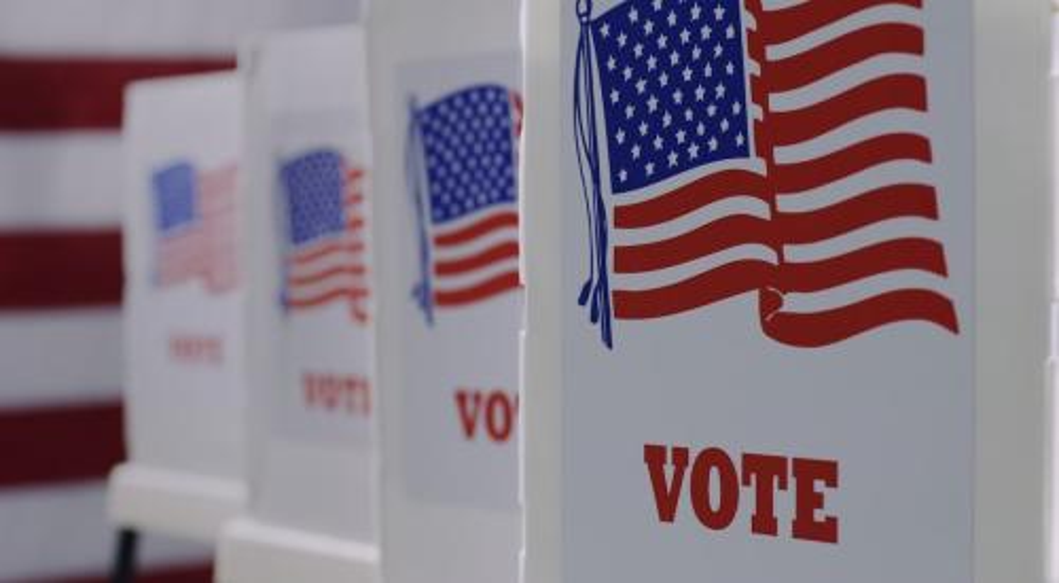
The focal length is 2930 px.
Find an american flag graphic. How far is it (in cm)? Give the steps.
Pixel: (467, 196)
Opposite edges: (462, 304), (471, 87)
Size in the image = sqrt((471 - 462)**2 + (304 - 87)**2) = 217 px
Real size ~ 16.0 cm
Depth = focal length * real size / size in the image = 2930 * 16.0 / 217 = 216.0 cm
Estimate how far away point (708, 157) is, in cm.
177.5
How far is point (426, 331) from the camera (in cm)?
219.7
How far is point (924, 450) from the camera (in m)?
1.655
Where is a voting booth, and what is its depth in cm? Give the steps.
Pixel: (181, 308)
Opposite edges: (181, 533), (185, 79)
Size in the image = sqrt((185 - 181)**2 + (533 - 79)**2) = 454 px
Real size ~ 48.6 cm
Depth = focal length * real size / size in the image = 2930 * 48.6 / 454 = 313.7 cm
